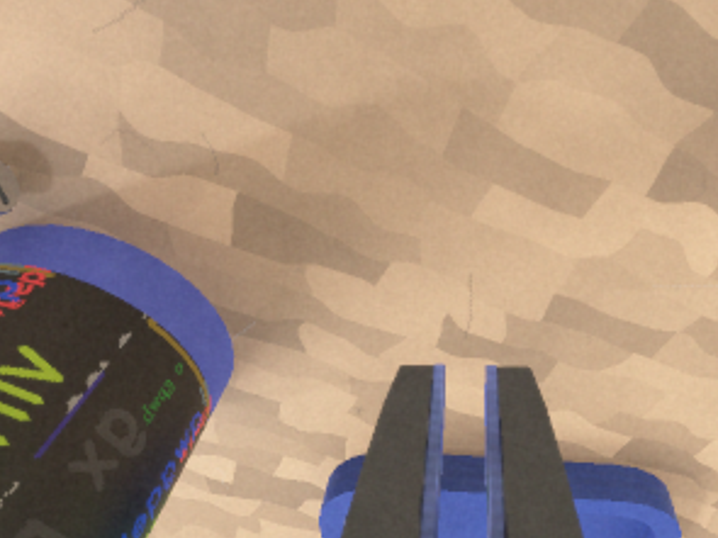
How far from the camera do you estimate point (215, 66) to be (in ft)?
0.34

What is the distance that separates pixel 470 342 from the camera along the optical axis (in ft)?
0.42

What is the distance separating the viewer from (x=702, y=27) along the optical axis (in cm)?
7.9

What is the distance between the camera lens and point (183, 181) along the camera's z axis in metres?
0.12

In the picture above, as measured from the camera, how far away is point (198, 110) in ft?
0.35

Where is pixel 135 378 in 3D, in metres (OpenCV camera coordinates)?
(-0.042, 0.022, 0.113)

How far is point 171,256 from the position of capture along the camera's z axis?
0.430ft

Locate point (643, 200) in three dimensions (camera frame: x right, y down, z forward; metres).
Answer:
(0.058, -0.014, 0.098)

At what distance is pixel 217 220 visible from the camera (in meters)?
0.12

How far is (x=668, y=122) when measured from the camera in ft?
0.29

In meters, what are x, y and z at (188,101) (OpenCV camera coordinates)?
(-0.031, -0.031, 0.107)

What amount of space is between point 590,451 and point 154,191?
134 millimetres

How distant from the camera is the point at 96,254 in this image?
126mm
